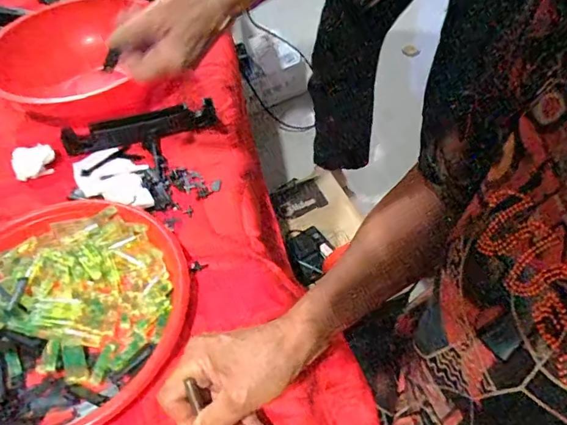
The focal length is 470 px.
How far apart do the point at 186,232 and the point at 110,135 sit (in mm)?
192

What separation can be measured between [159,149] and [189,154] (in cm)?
4.1

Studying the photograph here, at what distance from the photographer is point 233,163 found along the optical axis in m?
0.582

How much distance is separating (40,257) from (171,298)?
155mm

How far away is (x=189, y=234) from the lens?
1.701 feet

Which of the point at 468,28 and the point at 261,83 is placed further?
the point at 261,83

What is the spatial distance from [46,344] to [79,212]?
151 millimetres

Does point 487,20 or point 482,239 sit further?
point 487,20

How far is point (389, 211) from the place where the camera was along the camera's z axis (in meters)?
0.392

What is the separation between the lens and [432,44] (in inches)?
61.20

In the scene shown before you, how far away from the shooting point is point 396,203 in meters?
0.395

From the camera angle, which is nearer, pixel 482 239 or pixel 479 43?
pixel 482 239

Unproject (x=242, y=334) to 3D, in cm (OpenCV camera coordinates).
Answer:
(-3.0, 8.8, 34.0)

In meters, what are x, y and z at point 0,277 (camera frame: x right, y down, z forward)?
(-0.287, 0.066, 0.480)

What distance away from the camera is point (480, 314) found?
258mm

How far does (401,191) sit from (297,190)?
578 mm

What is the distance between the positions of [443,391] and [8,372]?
1.223 feet

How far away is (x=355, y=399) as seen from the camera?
432 millimetres

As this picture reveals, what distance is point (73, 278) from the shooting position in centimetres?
48.1

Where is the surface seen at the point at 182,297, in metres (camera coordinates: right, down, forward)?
(-0.098, 0.082, 0.460)

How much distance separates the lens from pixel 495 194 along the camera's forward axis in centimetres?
25.8

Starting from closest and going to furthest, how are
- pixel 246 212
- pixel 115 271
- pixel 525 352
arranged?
1. pixel 525 352
2. pixel 115 271
3. pixel 246 212

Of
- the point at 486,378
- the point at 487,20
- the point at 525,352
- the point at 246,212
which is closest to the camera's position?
the point at 525,352
